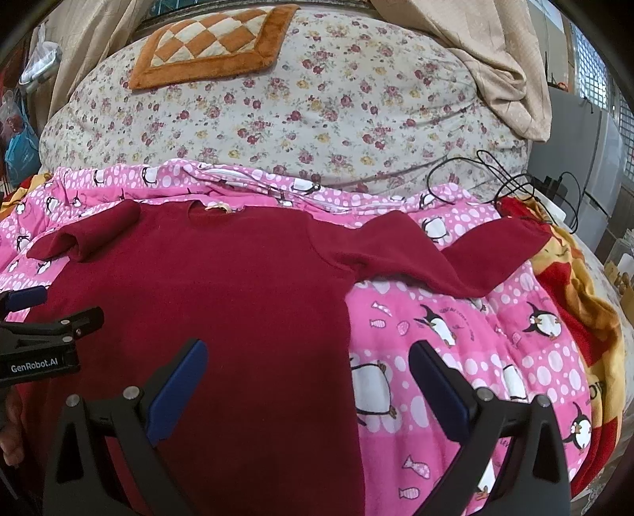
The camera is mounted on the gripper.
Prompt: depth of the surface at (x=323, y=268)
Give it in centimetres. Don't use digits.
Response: twenty-five centimetres

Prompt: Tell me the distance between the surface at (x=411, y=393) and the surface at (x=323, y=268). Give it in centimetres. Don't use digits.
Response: fifteen centimetres

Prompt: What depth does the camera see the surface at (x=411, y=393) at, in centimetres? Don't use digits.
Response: fifteen centimetres

